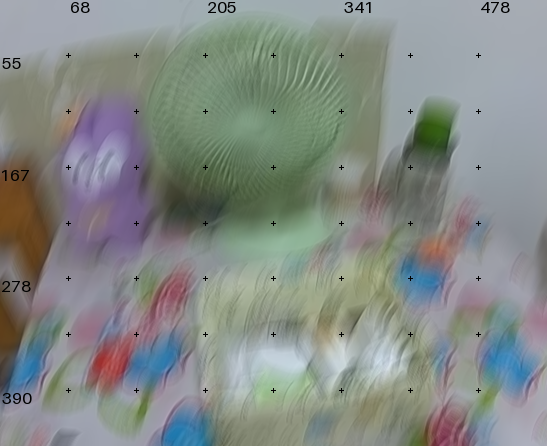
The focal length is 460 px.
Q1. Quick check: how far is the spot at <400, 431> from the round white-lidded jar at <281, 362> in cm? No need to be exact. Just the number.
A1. 13

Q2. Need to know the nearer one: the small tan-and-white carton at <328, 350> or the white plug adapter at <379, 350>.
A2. white plug adapter

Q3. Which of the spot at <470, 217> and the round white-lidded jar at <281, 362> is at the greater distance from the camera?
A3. spot at <470, 217>

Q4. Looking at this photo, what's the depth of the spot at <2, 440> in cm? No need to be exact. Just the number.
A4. 38

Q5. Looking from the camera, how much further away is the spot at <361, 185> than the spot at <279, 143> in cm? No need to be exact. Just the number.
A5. 21

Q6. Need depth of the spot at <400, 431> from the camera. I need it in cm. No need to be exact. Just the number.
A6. 38

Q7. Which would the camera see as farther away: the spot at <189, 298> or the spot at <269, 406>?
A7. spot at <189, 298>

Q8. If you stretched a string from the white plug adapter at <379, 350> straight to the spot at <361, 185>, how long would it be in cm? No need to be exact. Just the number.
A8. 35

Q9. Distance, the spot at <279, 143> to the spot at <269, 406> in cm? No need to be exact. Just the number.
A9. 27

